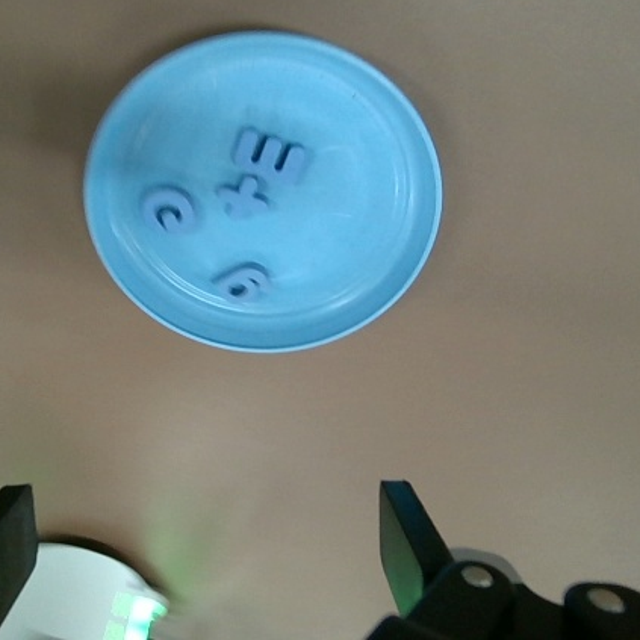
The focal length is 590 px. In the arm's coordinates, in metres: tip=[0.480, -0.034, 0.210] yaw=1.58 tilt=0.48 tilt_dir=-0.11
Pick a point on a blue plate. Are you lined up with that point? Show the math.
Blue plate: pixel (264, 200)
Spot straight below the gripper: (244, 184)
Error right in the picture ≈ 0.012 m
Error up in the picture ≈ -0.010 m
Picture right, in the arm's axes = (cos(yaw), sin(yaw)) = (cos(1.58), sin(1.58)) = (-0.009, 1.000)
Picture up, in the arm's axes = (-sin(yaw), cos(yaw)) = (-1.000, -0.009)
Move = error right * picture right + error up * picture up = 0.012 * (-0.009, 1.000) + (-0.010) * (-1.000, -0.009) = (0.010, 0.012) m
Goal = tip + move = (0.480, -0.034) + (0.010, 0.012) = (0.490, -0.022) m
Length of the move = sqrt(0.010^2 + 0.012^2) = 0.016 m
Lined up (within 0.02 m)? 0.016 < 0.02, so yes
